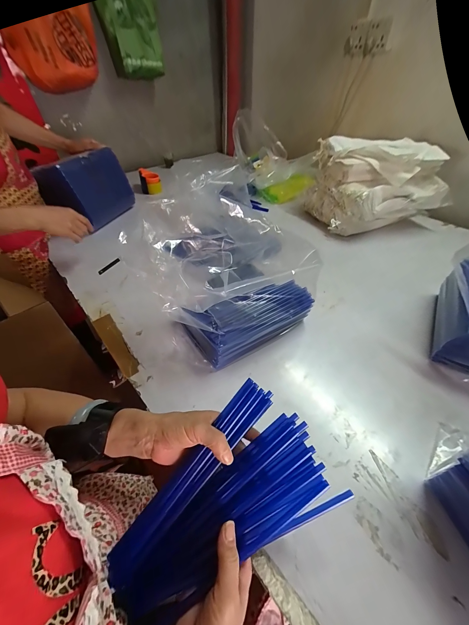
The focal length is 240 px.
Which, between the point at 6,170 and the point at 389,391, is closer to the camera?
the point at 389,391

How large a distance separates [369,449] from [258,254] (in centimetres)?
52.3

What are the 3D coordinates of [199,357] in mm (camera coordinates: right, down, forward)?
(-74, 93, 499)

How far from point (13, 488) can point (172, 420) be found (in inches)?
5.56

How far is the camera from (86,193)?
911 millimetres

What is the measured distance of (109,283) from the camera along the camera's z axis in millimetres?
672

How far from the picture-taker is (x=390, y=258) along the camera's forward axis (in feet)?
2.388

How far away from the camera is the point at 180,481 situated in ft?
0.918

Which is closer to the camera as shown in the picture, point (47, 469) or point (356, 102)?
point (47, 469)

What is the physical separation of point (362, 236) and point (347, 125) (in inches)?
27.02

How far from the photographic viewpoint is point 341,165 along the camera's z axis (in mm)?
809

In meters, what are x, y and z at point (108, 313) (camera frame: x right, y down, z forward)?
(-0.315, 0.002, 0.596)

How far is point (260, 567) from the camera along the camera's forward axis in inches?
11.51

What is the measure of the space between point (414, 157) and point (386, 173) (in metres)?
0.076

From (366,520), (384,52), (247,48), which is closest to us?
(366,520)

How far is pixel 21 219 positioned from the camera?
55.4cm

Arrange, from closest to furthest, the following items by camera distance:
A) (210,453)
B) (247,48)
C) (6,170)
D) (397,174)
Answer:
(210,453) → (6,170) → (397,174) → (247,48)

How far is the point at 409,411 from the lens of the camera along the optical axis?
425mm

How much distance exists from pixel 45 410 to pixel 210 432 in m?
0.217

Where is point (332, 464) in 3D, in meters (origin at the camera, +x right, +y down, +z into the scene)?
(0.153, 0.236, 0.372)

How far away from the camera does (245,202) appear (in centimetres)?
108.8

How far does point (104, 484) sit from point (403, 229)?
1106 millimetres
